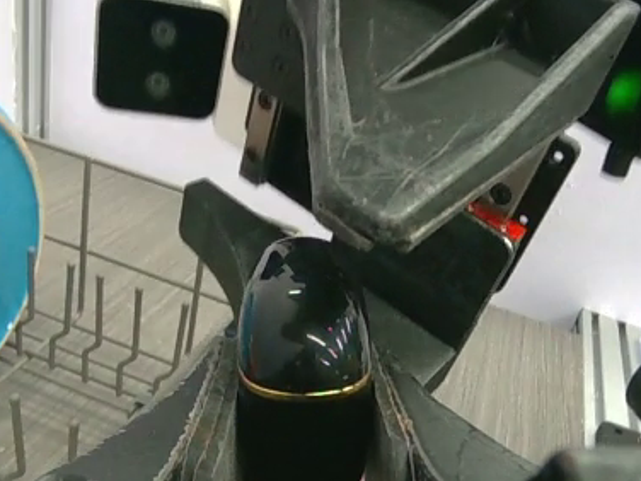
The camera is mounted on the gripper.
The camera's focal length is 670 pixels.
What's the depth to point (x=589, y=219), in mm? The distance between the lens and point (x=589, y=219) is 712 millimeters.
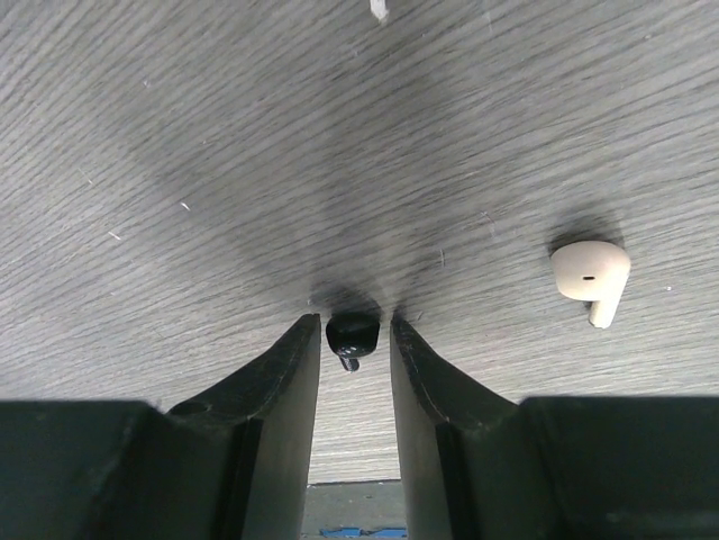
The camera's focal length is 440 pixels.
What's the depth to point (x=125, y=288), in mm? The distance between the lens and point (x=125, y=288) is 166 millimeters.
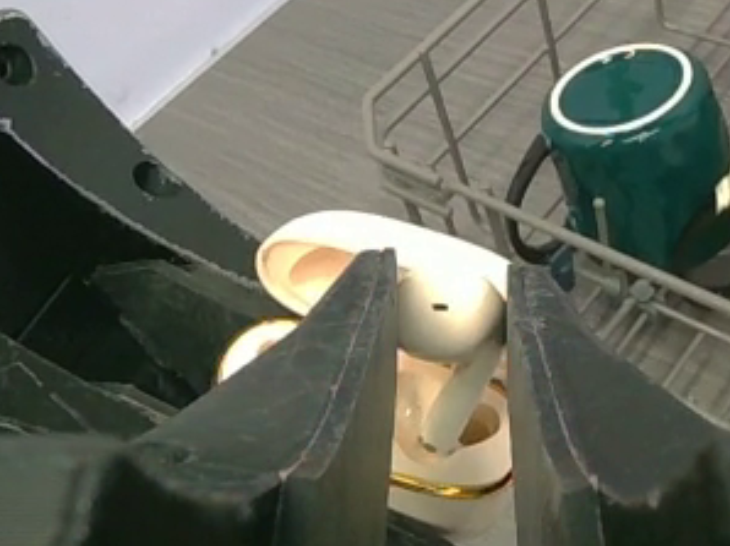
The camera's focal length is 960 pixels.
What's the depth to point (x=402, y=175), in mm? The distance between the lens and point (x=402, y=175) is 400 millimeters.
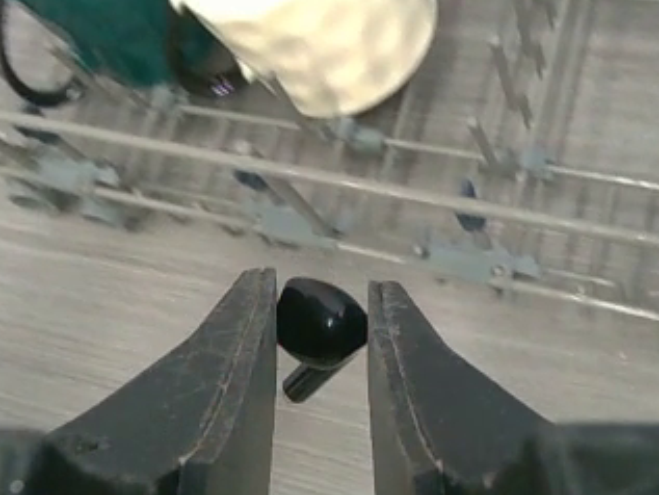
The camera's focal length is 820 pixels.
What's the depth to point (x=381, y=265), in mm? The distance between the lens and point (x=381, y=265) is 386 millimeters.
